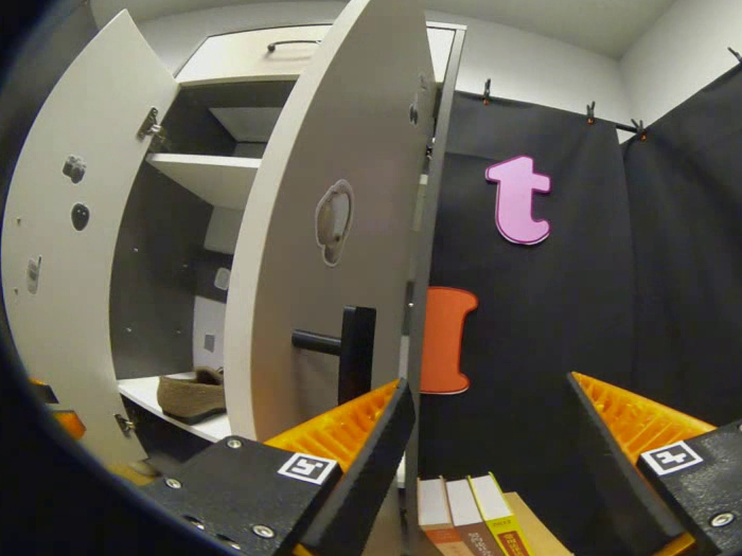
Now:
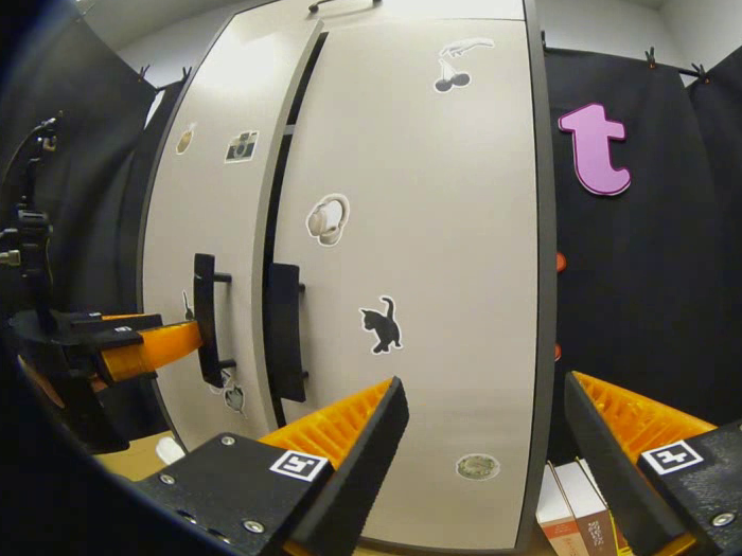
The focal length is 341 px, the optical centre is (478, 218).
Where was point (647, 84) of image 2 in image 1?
[581, 138]
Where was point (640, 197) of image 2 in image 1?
[557, 248]
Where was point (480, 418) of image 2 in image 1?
hidden
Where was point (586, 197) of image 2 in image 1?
[503, 245]
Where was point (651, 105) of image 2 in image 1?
[581, 159]
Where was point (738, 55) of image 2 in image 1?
[676, 112]
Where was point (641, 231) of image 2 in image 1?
[554, 280]
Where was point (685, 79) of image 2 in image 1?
[621, 135]
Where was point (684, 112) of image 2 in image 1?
[613, 168]
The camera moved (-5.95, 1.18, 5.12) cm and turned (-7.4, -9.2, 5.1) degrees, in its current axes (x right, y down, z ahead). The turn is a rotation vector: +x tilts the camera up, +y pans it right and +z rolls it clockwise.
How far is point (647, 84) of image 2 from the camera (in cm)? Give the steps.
Same point in image 1: (581, 138)
Lens distortion: too large to triangulate
Estimated depth ≈ 88.7 cm
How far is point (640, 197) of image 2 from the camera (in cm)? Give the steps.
Same point in image 1: (557, 248)
Lens distortion: too large to triangulate
Estimated depth ≈ 78.3 cm
